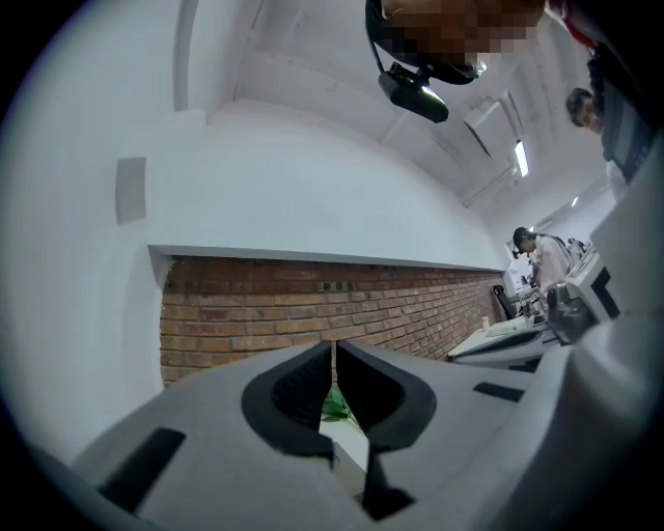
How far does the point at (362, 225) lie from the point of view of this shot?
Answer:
81.8 cm
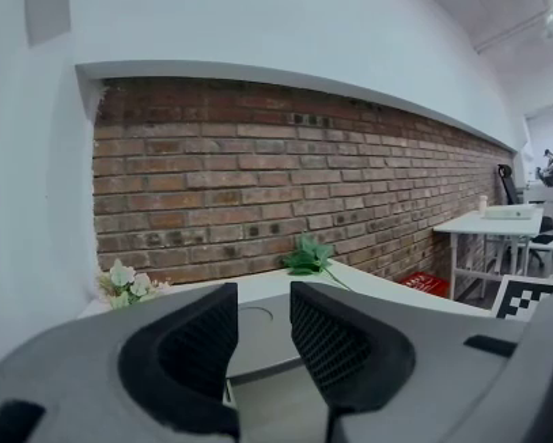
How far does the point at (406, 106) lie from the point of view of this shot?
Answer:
86.8 cm
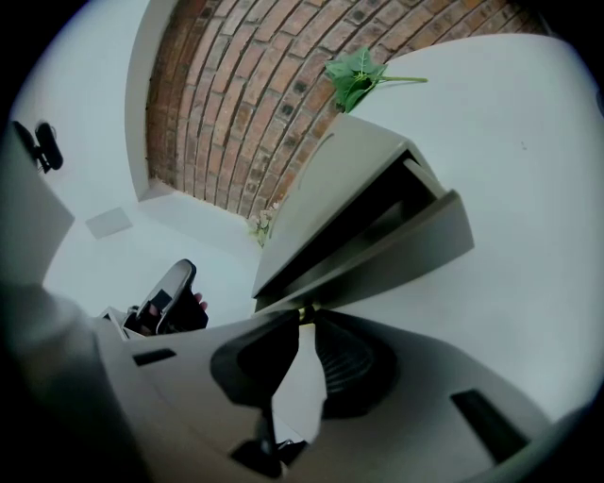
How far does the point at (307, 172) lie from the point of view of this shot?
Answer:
17.7 cm
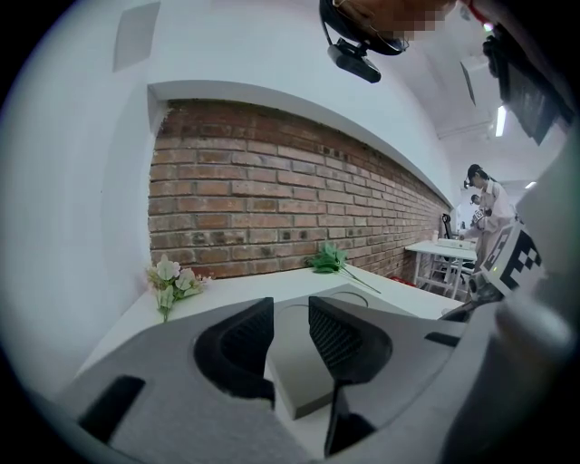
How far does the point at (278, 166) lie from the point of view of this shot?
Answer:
51.5 cm
